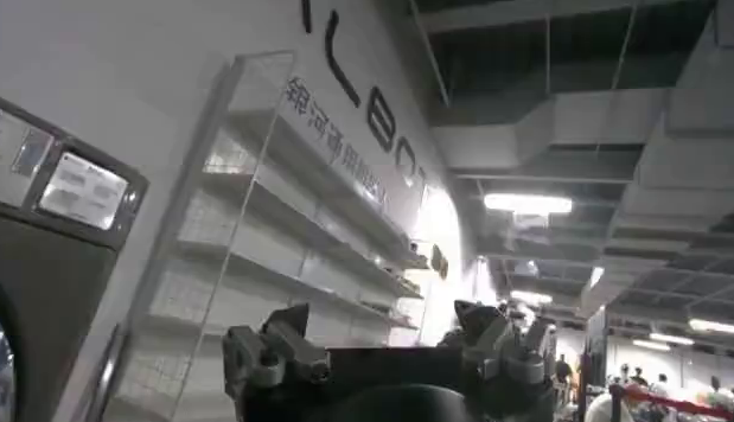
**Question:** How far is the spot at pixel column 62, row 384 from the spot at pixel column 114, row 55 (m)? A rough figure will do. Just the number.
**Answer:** 1.1

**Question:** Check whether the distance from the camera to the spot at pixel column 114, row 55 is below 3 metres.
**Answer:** Yes.

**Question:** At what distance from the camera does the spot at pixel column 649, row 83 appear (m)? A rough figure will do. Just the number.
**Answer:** 2.7

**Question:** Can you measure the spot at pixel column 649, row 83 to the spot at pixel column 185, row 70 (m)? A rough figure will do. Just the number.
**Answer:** 3.0

